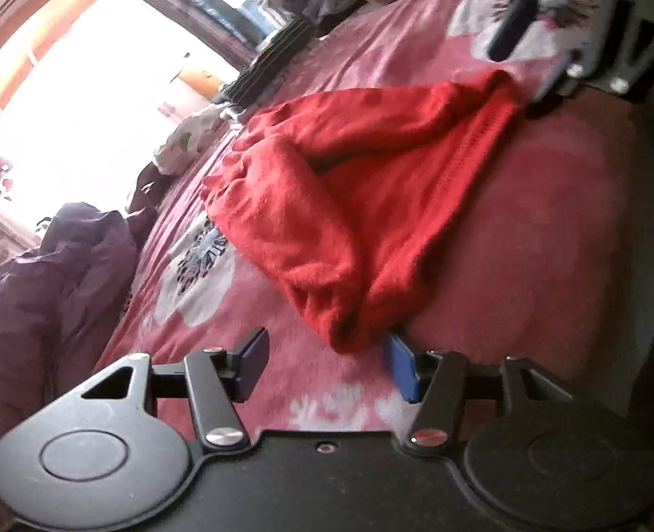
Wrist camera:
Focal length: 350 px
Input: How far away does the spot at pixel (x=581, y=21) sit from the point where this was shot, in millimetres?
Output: The depth is 158 mm.
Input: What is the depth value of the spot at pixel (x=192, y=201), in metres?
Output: Maybe 0.526 m.
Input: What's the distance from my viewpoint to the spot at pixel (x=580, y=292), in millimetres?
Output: Maybe 108 mm.
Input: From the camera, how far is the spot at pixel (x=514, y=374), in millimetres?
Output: I'd say 77 mm.
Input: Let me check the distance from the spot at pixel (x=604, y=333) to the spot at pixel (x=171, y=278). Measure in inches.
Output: Best guess: 16.8 in.
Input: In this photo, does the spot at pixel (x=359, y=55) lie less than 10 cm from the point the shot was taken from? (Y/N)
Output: N
